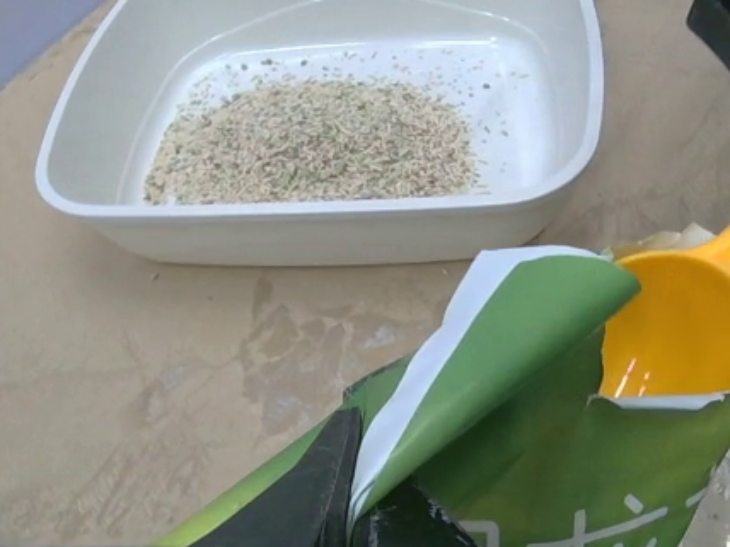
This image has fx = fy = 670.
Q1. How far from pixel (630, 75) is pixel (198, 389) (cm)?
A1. 39 centimeters or so.

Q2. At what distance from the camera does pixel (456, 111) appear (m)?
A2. About 0.52 meters.

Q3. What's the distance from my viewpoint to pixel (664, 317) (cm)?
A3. Somewhere near 21 centimeters.

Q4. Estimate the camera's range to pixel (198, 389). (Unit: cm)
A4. The depth is 41 centimeters.

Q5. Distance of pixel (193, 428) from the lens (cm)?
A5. The camera is 40 centimeters from pixel (193, 428).

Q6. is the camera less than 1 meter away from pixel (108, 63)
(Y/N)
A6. Y

